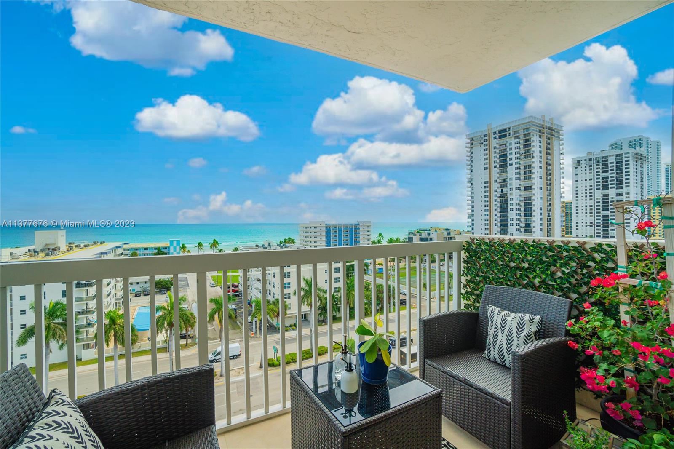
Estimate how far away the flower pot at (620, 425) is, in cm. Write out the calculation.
Opposite edges: (622, 395), (622, 438)
True span ≈ 23.3 cm
Span in the image = 438 - 395 = 43 px
Focal length ≈ 290 px
Distance = focal length × true span / span in the image = 290 × 23.3 / 43 = 157.1 cm
